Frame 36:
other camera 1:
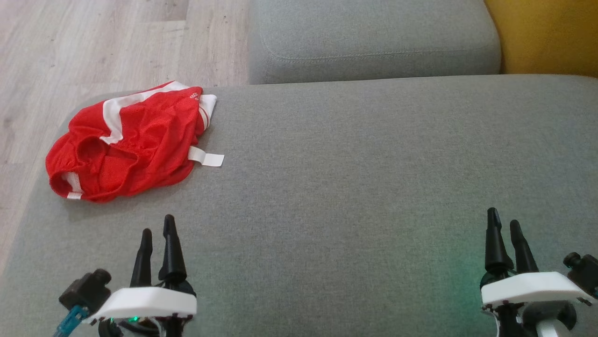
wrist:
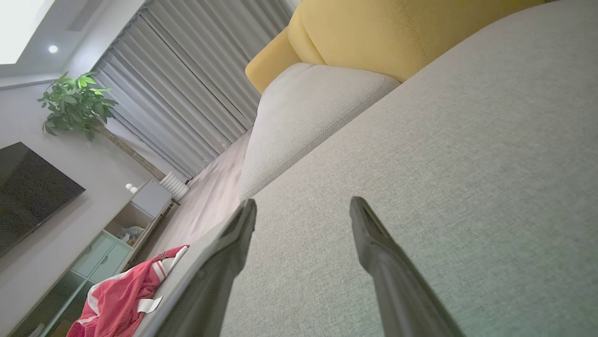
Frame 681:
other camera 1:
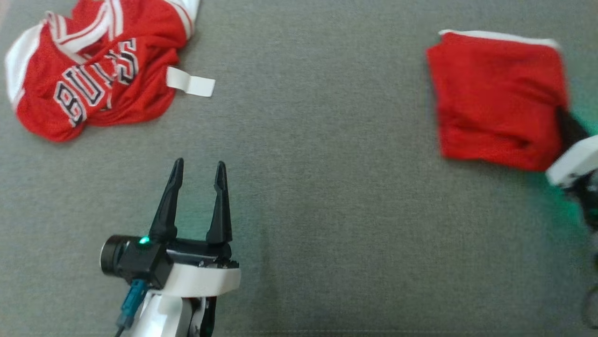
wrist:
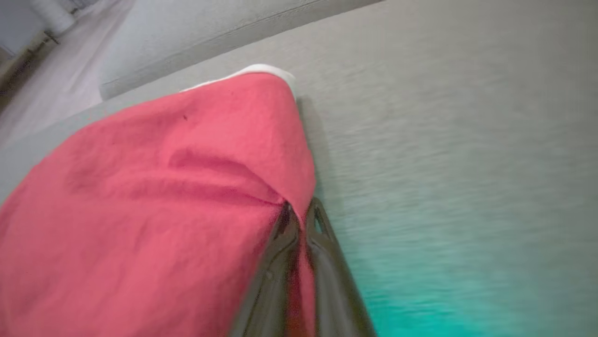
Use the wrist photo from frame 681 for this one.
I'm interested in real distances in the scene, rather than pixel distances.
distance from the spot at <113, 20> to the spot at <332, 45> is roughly 287.6 centimetres
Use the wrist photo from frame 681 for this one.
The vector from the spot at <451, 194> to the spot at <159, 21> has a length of 53.7 centimetres.
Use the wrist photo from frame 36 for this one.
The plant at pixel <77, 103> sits 261.6 centimetres from the camera.
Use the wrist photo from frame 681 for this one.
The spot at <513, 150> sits 10.5 centimetres from the camera.
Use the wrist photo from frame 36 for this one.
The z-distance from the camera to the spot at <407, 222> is 19.0 centimetres.
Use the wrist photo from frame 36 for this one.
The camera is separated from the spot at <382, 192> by 23.0 centimetres.
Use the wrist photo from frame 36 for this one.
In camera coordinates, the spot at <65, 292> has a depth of 177.8 centimetres.
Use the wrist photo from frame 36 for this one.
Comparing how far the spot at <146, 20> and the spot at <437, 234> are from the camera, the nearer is the spot at <437, 234>.
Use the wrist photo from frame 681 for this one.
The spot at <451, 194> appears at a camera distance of 10.2 centimetres.
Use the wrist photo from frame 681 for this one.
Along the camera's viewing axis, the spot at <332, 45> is 18.8 centimetres out.
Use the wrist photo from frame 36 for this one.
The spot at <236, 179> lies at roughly 218.3 centimetres from the camera.
